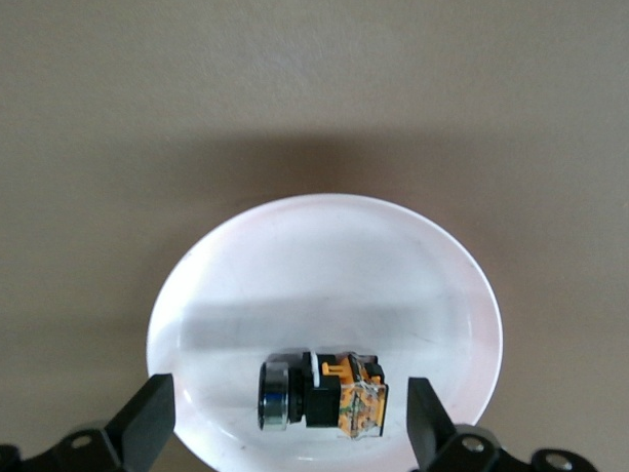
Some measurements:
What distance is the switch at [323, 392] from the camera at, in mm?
roughly 197 millimeters

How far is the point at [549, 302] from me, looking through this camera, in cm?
roughly 22.1 centimeters

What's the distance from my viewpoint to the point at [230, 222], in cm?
roughly 18.4 centimeters

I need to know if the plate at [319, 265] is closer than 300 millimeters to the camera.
yes

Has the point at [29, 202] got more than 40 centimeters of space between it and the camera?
no

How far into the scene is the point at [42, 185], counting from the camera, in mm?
roughly 195 millimeters

